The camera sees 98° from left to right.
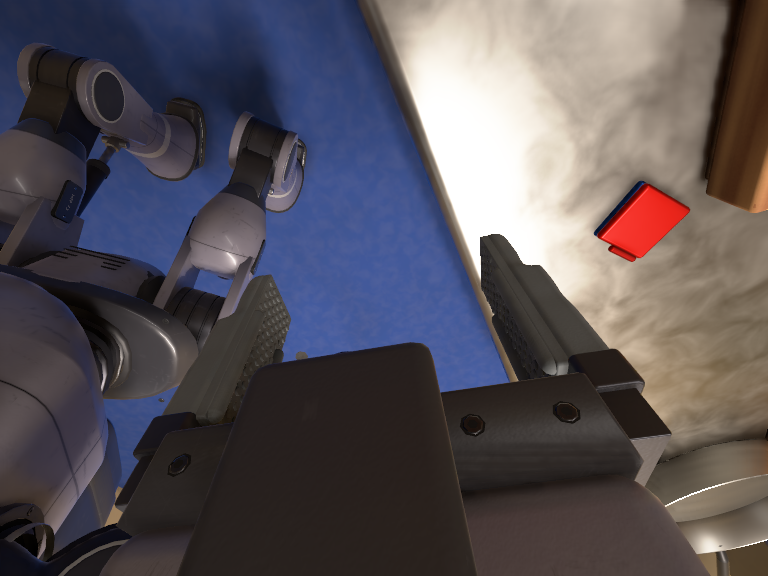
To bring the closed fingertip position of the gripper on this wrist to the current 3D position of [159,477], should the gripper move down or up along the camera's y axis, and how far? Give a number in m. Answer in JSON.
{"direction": "down", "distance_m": 0.042}

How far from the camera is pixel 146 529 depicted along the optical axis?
0.206ft

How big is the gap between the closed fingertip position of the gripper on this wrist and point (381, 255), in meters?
1.101

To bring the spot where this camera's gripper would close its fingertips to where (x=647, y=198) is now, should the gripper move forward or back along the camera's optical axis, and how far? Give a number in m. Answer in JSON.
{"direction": "forward", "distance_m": 0.145}

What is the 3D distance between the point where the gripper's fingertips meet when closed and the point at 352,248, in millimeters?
1089

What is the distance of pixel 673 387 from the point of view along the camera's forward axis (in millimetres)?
481

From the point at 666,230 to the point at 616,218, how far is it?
0.054m

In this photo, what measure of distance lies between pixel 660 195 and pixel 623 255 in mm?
60

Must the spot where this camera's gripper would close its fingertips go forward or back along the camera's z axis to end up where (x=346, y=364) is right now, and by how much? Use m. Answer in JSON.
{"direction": "back", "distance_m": 0.104}

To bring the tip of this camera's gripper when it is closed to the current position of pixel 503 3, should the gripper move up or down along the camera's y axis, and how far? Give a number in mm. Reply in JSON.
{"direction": "up", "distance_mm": 195}

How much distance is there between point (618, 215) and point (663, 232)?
5.3 centimetres

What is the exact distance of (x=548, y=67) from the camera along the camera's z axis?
256 millimetres

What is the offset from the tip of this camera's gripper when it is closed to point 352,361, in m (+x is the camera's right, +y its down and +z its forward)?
(-0.003, 0.016, -0.104)

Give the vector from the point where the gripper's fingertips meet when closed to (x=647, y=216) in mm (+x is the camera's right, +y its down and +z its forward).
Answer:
(249, -63, 155)

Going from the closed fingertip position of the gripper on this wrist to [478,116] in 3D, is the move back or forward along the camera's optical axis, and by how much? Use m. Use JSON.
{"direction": "forward", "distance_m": 0.115}

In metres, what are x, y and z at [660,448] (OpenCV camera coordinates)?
(0.057, 0.033, 0.069)

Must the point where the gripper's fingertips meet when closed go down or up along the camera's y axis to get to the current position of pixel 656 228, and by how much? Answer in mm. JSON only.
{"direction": "up", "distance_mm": 53}

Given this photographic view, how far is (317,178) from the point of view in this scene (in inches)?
42.71

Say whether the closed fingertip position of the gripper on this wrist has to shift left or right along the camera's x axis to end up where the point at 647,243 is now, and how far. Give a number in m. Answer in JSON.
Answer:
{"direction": "right", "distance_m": 0.262}

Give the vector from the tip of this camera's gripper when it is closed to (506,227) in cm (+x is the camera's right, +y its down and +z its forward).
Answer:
(12.4, -5.6, 17.2)
